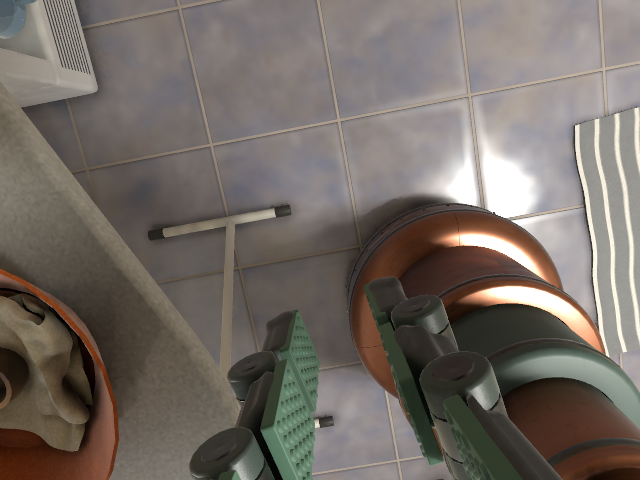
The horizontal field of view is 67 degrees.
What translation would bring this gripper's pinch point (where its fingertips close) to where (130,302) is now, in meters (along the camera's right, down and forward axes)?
(-0.169, 0.016, 0.247)

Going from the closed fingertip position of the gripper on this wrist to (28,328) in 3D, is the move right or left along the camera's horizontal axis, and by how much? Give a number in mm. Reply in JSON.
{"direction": "left", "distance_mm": 227}

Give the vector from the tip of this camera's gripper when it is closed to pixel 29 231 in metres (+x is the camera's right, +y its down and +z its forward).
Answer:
(-0.247, -0.044, 0.234)

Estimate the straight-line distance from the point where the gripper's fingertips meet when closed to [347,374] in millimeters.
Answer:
1269

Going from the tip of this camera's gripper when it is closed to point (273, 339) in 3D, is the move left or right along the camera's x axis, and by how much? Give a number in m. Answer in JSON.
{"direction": "left", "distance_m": 0.024}

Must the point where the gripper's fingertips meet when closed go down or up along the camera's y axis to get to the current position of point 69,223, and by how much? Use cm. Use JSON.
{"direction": "up", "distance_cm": 5.1}

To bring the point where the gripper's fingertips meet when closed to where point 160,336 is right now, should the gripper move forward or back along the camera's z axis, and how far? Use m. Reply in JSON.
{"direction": "forward", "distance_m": 0.253}

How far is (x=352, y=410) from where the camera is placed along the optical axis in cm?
140.9

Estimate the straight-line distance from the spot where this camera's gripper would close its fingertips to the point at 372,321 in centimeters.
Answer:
99.0

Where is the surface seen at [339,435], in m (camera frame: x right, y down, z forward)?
(0.057, 0.574, 1.427)

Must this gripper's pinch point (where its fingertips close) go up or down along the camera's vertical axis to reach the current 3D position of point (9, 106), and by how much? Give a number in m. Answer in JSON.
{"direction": "up", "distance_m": 0.143}

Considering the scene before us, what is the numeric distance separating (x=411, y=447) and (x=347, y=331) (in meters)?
0.413

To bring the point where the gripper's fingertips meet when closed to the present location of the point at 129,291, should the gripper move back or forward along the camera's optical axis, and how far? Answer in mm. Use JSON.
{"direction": "forward", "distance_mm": 245}

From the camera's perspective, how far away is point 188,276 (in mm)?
1326

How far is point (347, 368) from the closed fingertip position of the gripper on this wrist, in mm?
1260

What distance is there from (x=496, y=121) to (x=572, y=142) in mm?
204

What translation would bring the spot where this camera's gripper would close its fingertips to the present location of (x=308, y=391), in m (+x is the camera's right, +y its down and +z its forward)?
(-0.012, 0.012, -0.009)

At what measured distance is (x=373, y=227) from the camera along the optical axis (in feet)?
4.240

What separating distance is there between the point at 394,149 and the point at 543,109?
0.385 metres

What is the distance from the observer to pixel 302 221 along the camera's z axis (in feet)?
4.233
